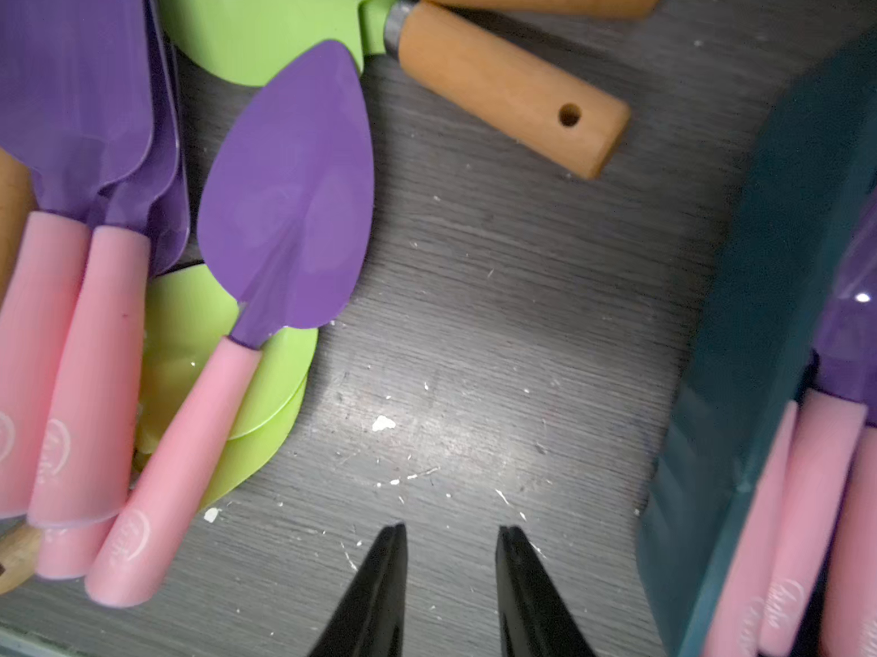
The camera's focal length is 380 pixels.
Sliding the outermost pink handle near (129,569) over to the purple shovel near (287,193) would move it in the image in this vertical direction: up.
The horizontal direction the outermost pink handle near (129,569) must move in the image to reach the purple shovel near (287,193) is right.
